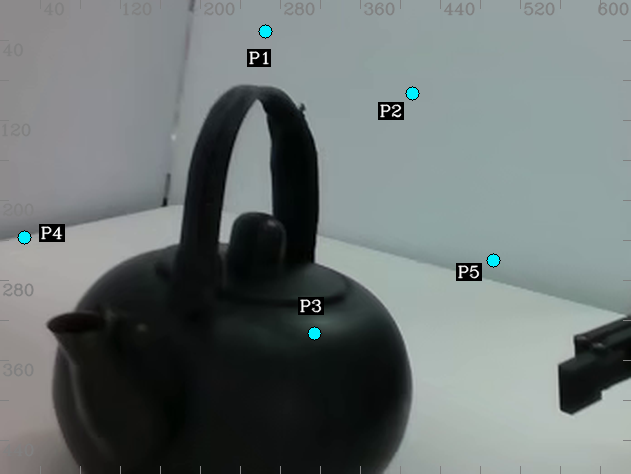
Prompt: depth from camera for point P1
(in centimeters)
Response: 89.7 centimetres

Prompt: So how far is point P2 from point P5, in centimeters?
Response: 14.7 centimetres

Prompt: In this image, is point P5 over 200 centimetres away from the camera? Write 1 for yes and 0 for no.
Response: 0

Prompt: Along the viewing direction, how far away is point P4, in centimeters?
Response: 76.6 centimetres

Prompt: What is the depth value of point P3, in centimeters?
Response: 38.3 centimetres

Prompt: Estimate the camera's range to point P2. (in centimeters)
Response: 86.5 centimetres

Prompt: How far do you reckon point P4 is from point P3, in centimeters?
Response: 43.1 centimetres

